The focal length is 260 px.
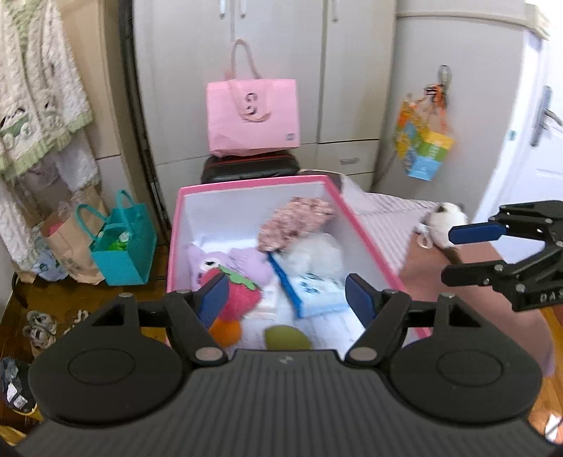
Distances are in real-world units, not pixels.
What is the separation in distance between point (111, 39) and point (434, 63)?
4.217 ft

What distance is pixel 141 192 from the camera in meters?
1.169

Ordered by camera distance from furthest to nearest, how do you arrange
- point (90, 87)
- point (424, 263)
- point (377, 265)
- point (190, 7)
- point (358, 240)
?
point (90, 87) > point (190, 7) > point (424, 263) > point (358, 240) > point (377, 265)

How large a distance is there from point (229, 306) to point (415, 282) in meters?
0.278

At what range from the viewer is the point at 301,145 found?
43.79 inches

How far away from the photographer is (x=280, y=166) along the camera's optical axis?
915 mm

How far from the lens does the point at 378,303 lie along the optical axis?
0.103 meters

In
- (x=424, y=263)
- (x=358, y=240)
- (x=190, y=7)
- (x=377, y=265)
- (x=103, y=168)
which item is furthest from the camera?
(x=103, y=168)

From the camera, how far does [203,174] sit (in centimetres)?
89.5

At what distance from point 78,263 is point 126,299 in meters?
1.055

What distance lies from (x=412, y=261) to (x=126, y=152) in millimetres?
1171

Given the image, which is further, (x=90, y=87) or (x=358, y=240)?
(x=90, y=87)

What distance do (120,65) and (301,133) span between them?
0.865m

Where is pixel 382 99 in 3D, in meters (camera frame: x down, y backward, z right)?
(-0.549, -1.079, 0.458)

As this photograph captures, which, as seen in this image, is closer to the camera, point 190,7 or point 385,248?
point 385,248

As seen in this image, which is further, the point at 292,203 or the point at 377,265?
the point at 292,203

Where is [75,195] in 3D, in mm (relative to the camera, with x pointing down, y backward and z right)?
(-89, -832, -869)

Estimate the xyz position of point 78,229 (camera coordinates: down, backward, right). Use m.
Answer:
(0.050, -0.783, -0.795)

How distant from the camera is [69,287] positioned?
0.979 metres

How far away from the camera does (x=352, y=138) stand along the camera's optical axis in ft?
3.837

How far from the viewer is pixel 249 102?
33.06 inches

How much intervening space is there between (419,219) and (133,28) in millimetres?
1072

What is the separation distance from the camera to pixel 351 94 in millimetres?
1027
